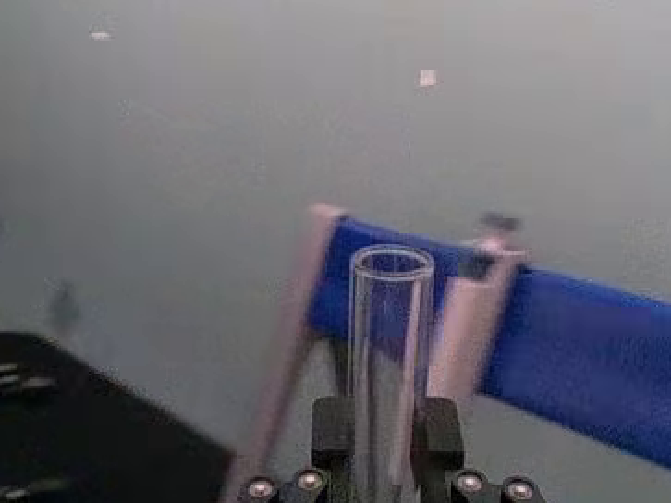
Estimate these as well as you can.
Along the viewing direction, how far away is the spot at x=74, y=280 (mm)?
872 millimetres
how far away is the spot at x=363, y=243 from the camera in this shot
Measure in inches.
17.1 inches
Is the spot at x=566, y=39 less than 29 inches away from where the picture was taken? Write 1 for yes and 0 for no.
1
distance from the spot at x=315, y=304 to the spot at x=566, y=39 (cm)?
23.0 centimetres
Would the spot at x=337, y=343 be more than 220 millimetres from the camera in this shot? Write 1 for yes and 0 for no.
1
